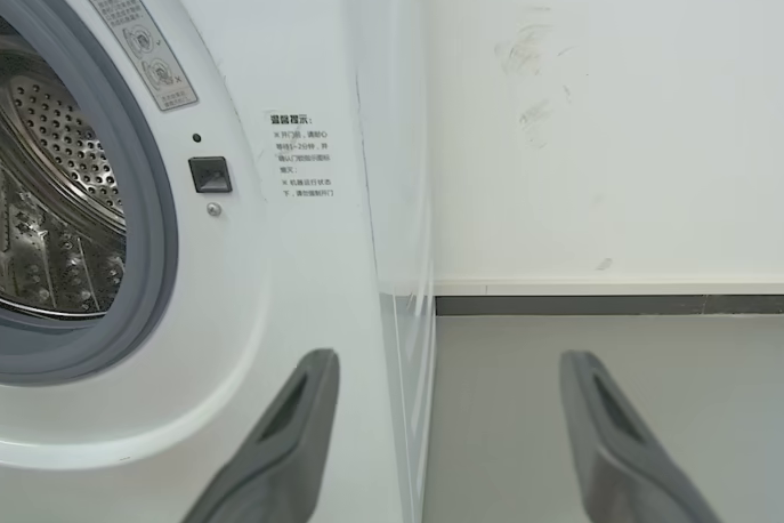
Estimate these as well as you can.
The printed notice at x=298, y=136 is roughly 3.2 cm across.
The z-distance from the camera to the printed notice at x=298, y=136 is 31.1 cm.
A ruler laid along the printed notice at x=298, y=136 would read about 4.6 cm.
